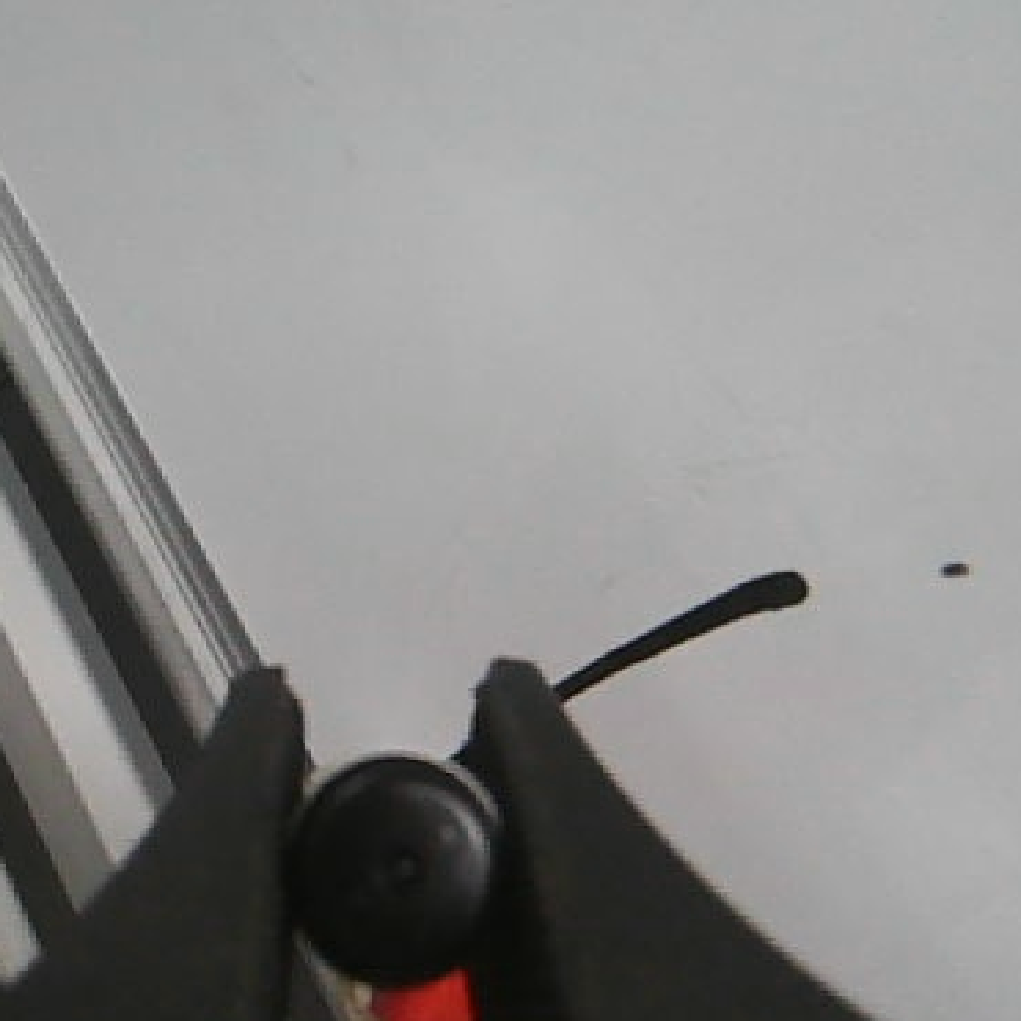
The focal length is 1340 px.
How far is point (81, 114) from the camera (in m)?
0.252
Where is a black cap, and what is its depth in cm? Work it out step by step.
Pixel: (394, 835)
Edge pixels: (291, 853), (489, 886)
Size in pixels = sqrt((489 - 291)^2 + (886 - 853)^2) = 201 px
Real size: about 1.3 cm
Distance from the camera = focal length * real size / size in pixels = 1340 * 1.3 / 201 = 8.7 cm
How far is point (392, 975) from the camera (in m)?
0.085
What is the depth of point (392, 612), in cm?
21.6
